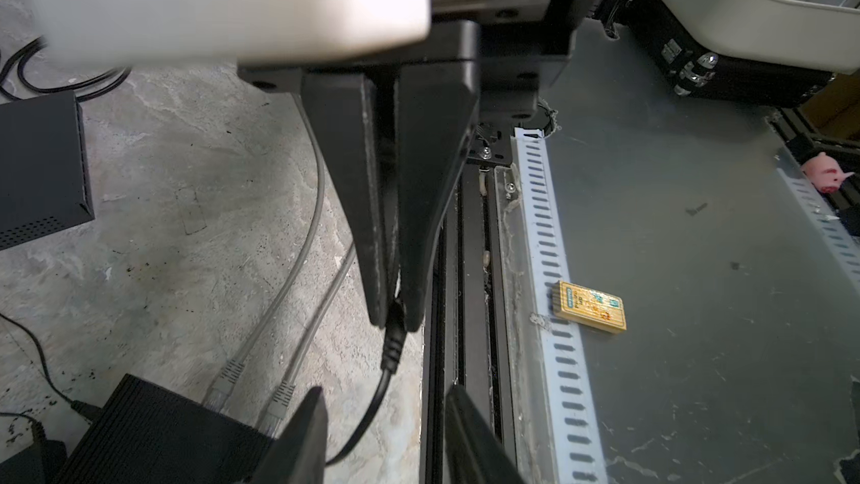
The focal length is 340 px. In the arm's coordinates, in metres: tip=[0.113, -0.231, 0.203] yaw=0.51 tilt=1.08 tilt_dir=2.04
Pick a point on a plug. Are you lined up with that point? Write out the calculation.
Plug: at (392, 343)
Where the gripper would land if it went straight down: (360, 439)
Offset right in the picture ≈ 0.005 m
Offset up in the picture ≈ 0.018 m
Picture right, in the arm's axes = (cos(yaw), sin(yaw)) = (cos(0.51), sin(0.51)) = (0.873, 0.488)
Picture up, in the arm's axes = (-sin(yaw), cos(yaw)) = (-0.488, 0.873)
Move = offset right × picture right + offset up × picture up = 0.005 × (0.873, 0.488) + 0.018 × (-0.488, 0.873) = (-0.004, 0.018) m
Target = tip + move = (0.113, -0.231) + (-0.004, 0.018) = (0.109, -0.213) m
Length of the move = √((-0.004)² + 0.018²) = 0.018 m
Lined up (within 0.02 m)? 0.018 < 0.02, so yes
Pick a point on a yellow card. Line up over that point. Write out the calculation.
Yellow card: at (589, 308)
Where the gripper would land if it went straight down: (360, 439)
Offset right in the picture ≈ 0.207 m
Offset up in the picture ≈ 0.093 m
Picture right, in the arm's axes = (cos(yaw), sin(yaw)) = (cos(0.51), sin(0.51)) = (0.873, 0.488)
Picture up, in the arm's axes = (-sin(yaw), cos(yaw)) = (-0.488, 0.873)
Move = offset right × picture right + offset up × picture up = 0.207 × (0.873, 0.488) + 0.093 × (-0.488, 0.873) = (0.135, 0.182) m
Target = tip + move = (0.113, -0.231) + (0.135, 0.182) = (0.248, -0.049) m
Length of the move = √(0.135² + 0.182²) = 0.227 m
Lined up to begin with (within 0.02 m)? 0.227 ≥ 0.02, so no
